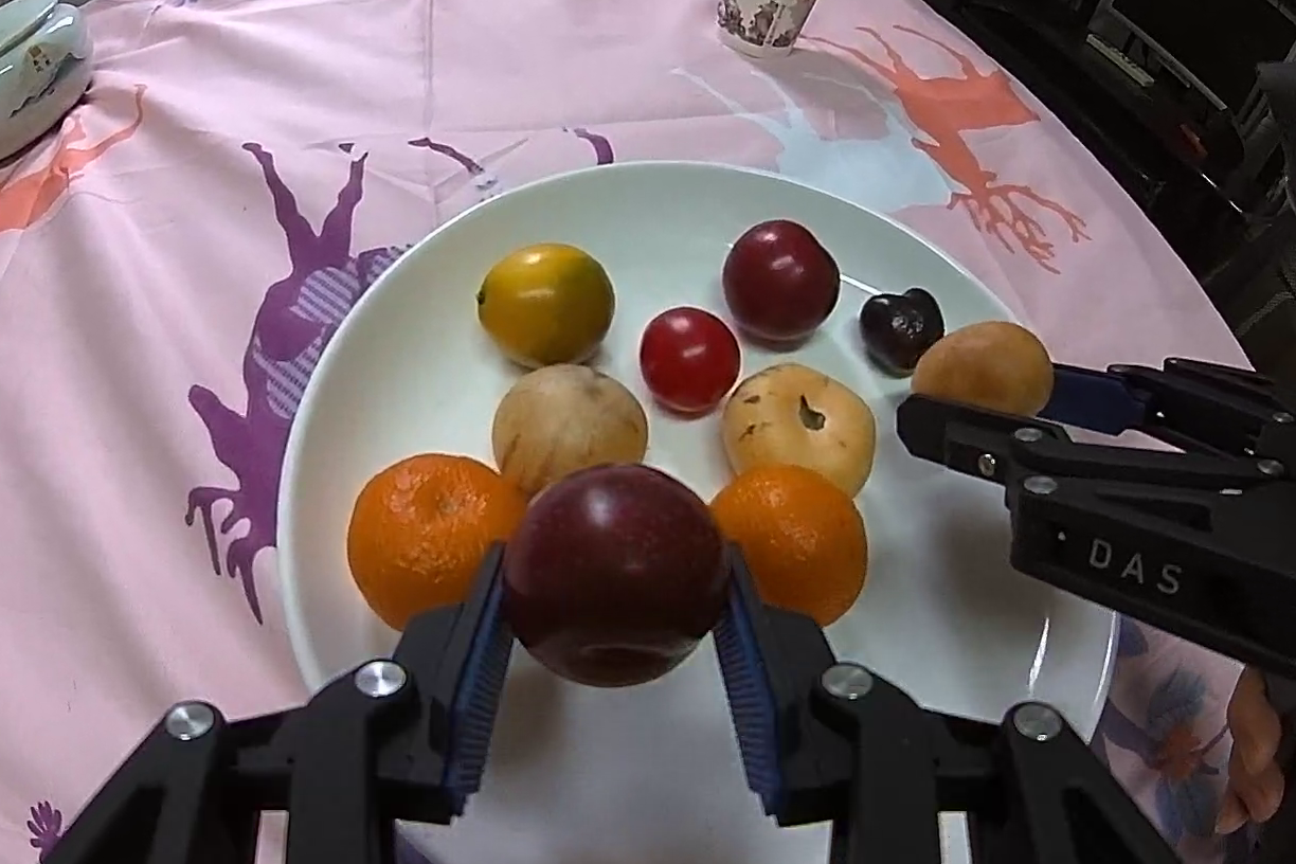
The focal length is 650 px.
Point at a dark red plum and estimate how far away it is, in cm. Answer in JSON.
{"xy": [613, 572], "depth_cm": 9.5}
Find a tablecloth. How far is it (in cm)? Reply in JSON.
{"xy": [114, 377], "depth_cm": 19.4}
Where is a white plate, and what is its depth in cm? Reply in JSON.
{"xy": [1014, 672], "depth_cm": 16.1}
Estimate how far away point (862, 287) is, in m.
0.238
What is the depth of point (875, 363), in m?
0.226
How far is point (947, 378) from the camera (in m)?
0.165
